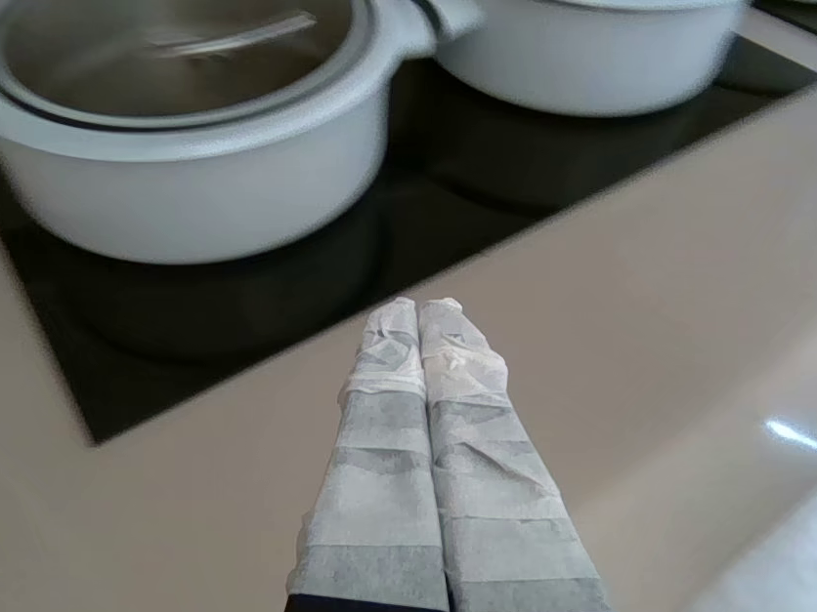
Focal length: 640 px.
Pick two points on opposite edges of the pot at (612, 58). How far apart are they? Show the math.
Real size ≈ 28.4 cm
Edges: (437, 58), (723, 58)
Size in pixels = 723 − 437 = 286 px
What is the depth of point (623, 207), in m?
0.535
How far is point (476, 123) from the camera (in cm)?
60.8
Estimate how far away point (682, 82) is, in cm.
60.7
